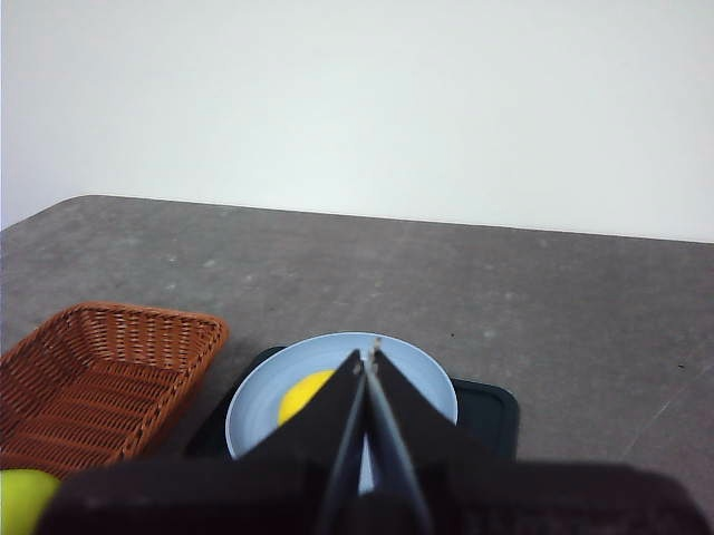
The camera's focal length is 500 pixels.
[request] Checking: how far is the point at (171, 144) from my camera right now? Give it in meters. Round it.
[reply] Roughly 0.89 meters from the viewpoint.
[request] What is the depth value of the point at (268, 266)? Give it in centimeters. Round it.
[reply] It's roughly 71 centimeters from the lens.
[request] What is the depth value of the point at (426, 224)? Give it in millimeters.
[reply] 809 millimeters.
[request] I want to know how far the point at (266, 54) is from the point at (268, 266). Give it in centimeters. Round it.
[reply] Straight line: 33 centimeters.
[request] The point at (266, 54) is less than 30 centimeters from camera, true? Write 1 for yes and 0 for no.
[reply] 0
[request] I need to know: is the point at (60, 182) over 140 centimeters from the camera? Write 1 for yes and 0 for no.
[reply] 0
